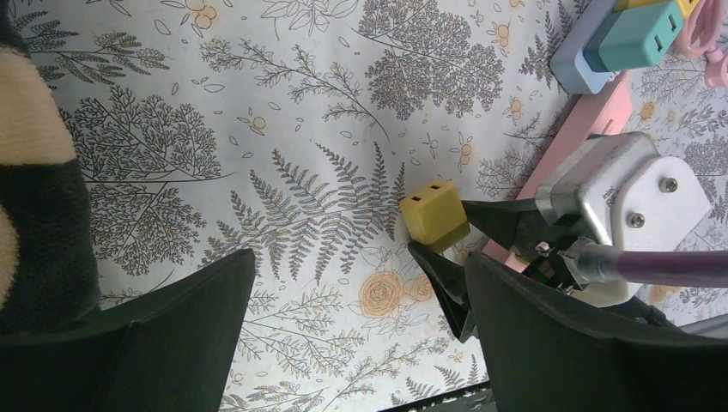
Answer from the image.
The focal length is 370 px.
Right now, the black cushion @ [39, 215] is 11.0cm from the gripper tips.
